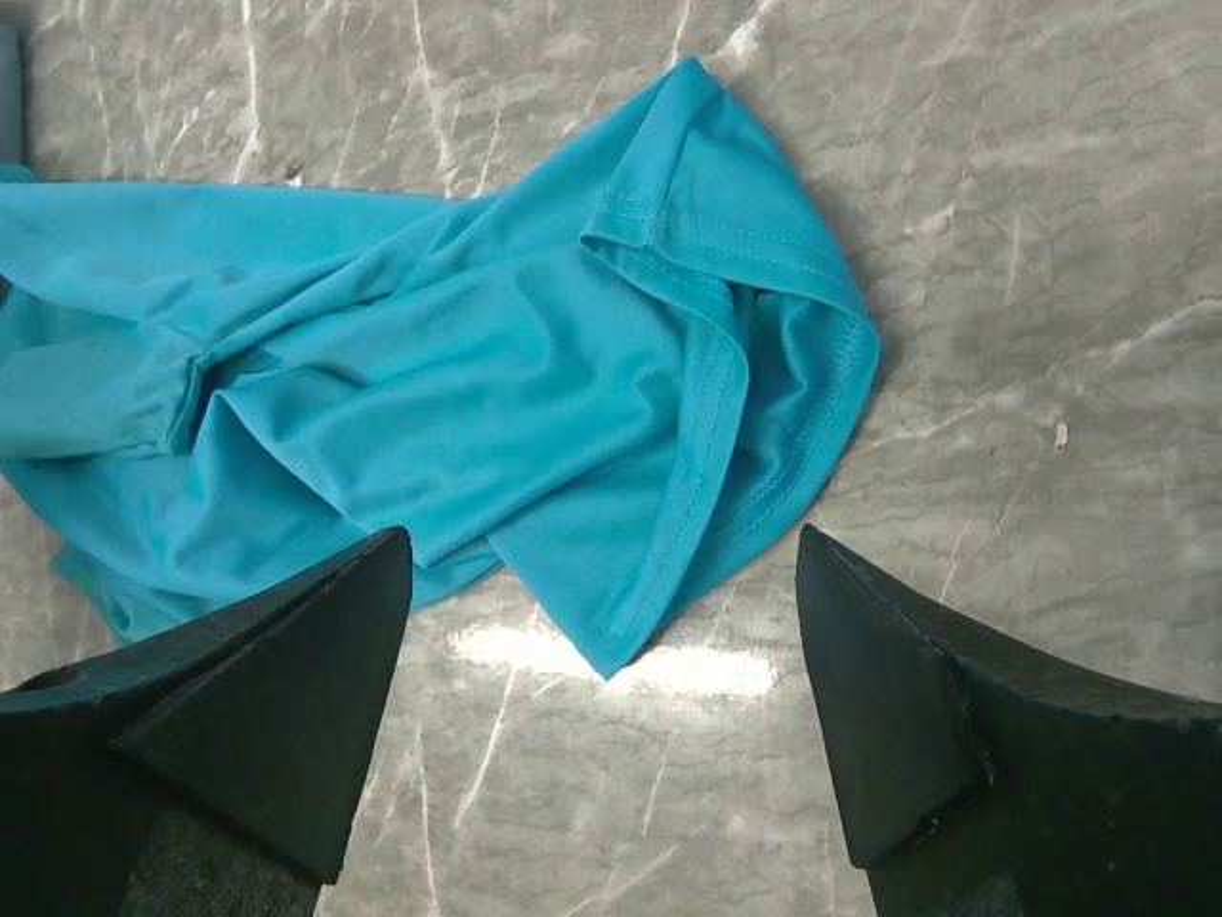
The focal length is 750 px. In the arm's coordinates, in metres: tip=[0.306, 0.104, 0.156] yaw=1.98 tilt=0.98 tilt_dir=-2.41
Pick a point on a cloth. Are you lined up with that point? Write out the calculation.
Cloth: pixel (592, 373)
Spot straight below the gripper: (775, 515)
Error right in the picture: about -0.071 m
Error up in the picture: about 0.055 m
Picture right, in the arm's axes = (cos(yaw), sin(yaw)) = (cos(1.98), sin(1.98)) = (-0.398, 0.917)
Picture up, in the arm's axes = (-sin(yaw), cos(yaw)) = (-0.917, -0.398)
Move = error right * picture right + error up * picture up = -0.071 * (-0.398, 0.917) + 0.055 * (-0.917, -0.398) = (-0.022, -0.087) m
Target = tip + move = (0.306, 0.104) + (-0.022, -0.087) = (0.284, 0.017) m
Distance to move = sqrt((-0.022)^2 + (-0.087)^2) = 0.090 m
Lined up (within 0.02 m)? 0.090 >= 0.02, so no
